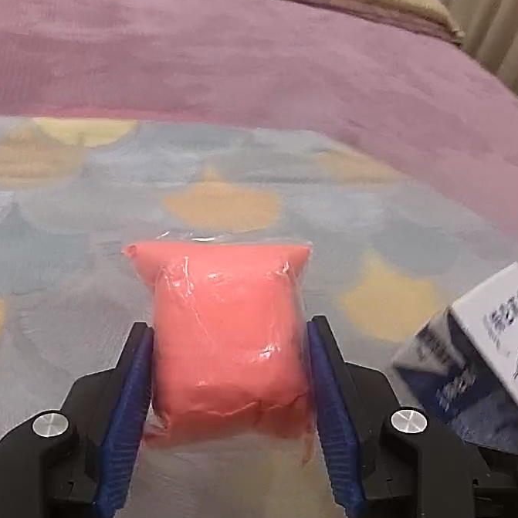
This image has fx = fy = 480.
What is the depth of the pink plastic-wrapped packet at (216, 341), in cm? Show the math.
Physical span: about 3.7 cm
Opposite edges: (155, 342), (303, 340)
Span in the image = sqrt((303 - 155)^2 + (342 - 340)^2) = 148 px
Distance = focal length * physical span / span in the image = 480 * 3.7 / 148 = 12.0 cm
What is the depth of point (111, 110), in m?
0.642
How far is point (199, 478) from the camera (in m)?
0.138
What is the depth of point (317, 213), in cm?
24.9
